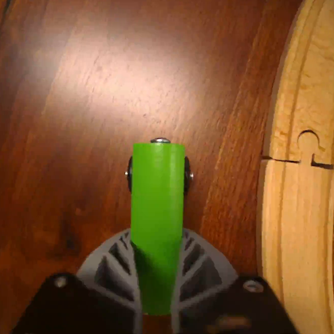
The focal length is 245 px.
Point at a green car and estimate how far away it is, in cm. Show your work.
Location: (157, 197)
Edges: (130, 223), (182, 231)
Apparent size = √((182 − 130)² + (231 − 223)²) = 53 px
Actual size ≈ 2.3 cm
Distance = focal length × actual size / apparent size = 245 × 2.3 / 53 = 10.6 cm
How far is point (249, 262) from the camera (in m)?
0.13
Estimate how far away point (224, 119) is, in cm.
13.2
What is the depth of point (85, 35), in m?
0.13
